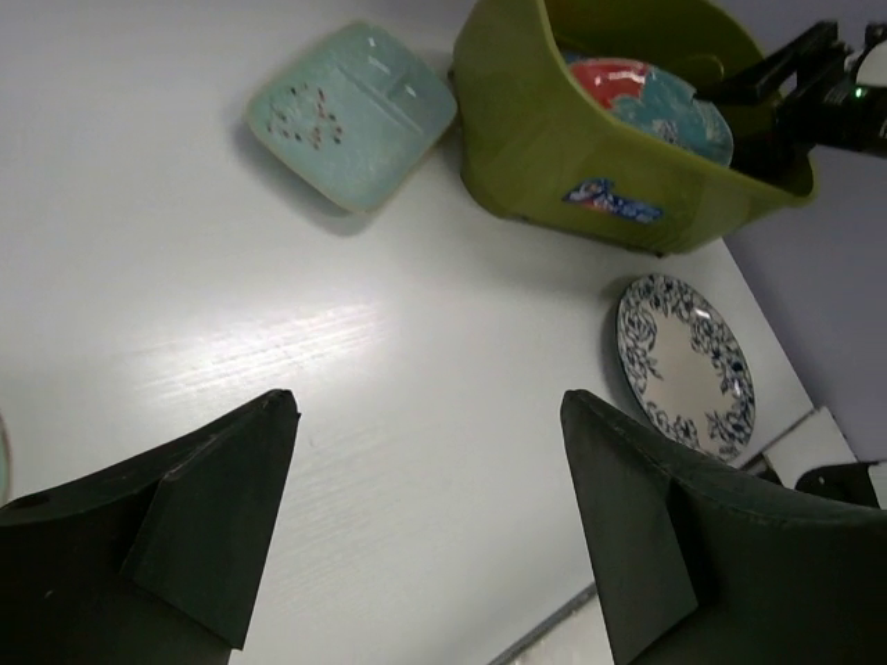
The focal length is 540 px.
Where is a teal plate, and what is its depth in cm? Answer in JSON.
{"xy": [355, 111], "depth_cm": 49.0}
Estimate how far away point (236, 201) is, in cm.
40.6
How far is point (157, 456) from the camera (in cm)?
9.6
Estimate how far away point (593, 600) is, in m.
0.435
